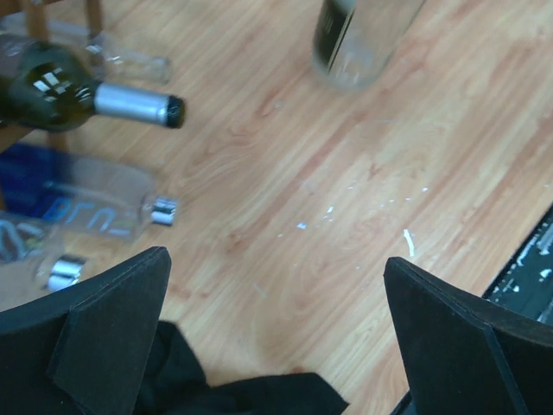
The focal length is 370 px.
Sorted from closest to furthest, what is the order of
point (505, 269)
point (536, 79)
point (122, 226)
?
point (122, 226) < point (505, 269) < point (536, 79)

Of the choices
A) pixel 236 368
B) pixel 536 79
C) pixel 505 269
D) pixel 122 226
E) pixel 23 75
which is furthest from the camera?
pixel 536 79

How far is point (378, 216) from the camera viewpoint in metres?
0.47

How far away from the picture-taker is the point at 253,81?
0.49 m

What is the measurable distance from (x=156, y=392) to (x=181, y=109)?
0.29m

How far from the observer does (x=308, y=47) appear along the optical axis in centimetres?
50.0

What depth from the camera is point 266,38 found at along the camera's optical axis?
1.639 feet

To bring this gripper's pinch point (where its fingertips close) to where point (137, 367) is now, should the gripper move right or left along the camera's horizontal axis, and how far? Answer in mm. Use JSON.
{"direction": "left", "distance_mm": 44}

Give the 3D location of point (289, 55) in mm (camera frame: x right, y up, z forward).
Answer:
(17, 202, 497)

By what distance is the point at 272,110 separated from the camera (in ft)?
1.59

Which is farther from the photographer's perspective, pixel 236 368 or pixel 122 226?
pixel 236 368

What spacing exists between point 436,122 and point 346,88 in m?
0.13

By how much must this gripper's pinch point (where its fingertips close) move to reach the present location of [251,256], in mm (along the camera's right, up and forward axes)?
(-29, -39, 305)

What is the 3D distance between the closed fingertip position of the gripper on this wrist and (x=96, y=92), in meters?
0.24

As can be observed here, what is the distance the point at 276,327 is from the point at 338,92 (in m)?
0.31

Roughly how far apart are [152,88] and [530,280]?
540 mm

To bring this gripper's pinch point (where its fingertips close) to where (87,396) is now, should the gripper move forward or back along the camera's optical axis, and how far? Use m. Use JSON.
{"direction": "back", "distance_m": 0.062}

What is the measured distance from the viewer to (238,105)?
0.48 m

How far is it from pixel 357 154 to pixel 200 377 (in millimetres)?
329

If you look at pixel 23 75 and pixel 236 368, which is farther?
pixel 236 368

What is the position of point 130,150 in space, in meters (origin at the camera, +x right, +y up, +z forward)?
(-0.183, 0.071, 0.468)

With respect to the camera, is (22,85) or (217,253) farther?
(217,253)

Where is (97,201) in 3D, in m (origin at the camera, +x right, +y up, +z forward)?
(-0.174, 0.005, 0.361)

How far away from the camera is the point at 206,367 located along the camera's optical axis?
43.2 centimetres

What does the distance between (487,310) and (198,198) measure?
40.4cm

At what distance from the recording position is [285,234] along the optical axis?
18.12 inches

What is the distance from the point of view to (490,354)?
72 mm
